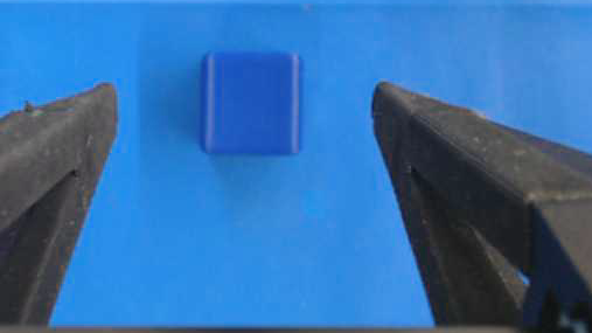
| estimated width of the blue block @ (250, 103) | 39 millimetres |
